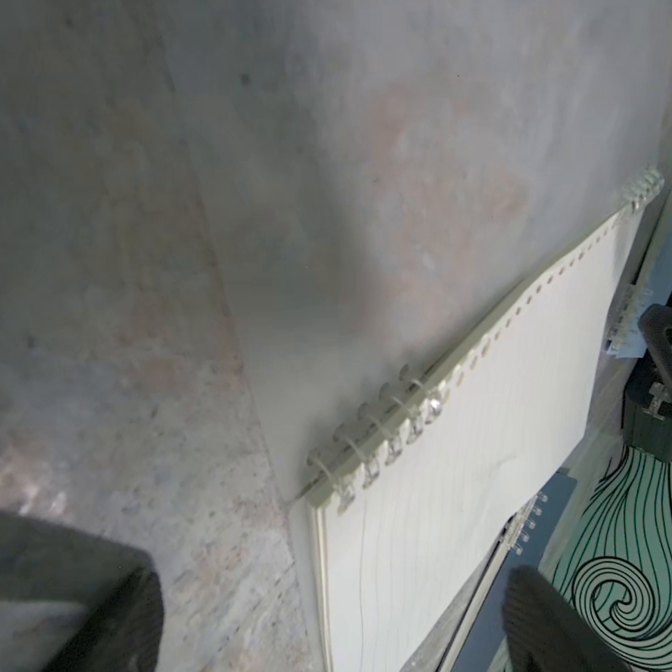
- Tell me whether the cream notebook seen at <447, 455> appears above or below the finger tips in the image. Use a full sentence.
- The cream notebook seen at <447, 455> appears above the finger tips in the image.
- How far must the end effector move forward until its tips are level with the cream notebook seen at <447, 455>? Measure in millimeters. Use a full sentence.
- The gripper's remaining advance to be level with the cream notebook seen at <447, 455> is 77 mm.
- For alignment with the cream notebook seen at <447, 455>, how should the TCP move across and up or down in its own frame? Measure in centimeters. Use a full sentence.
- The in-plane displacement from the gripper axis to the cream notebook seen at <447, 455> amounts to 4.5 cm right and 4.0 cm down.
